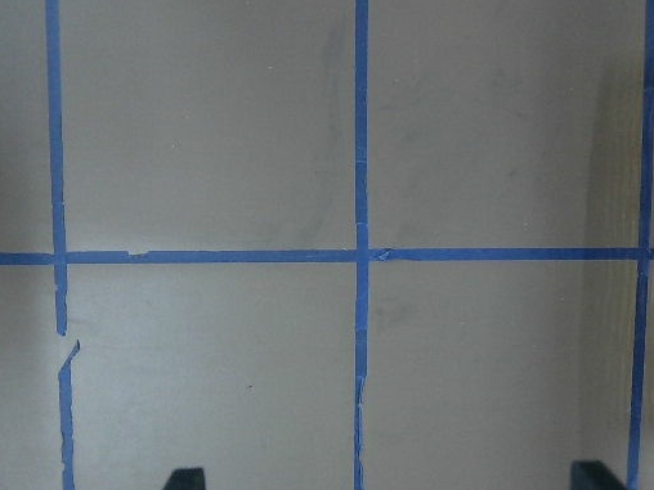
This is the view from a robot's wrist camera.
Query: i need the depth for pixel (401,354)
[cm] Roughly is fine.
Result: 49 cm
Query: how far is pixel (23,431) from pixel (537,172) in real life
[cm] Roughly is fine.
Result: 47 cm
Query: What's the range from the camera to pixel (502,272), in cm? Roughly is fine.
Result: 49 cm
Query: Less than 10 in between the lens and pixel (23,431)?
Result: nope
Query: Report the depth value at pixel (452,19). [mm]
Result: 479 mm
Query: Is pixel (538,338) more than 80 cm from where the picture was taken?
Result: nope
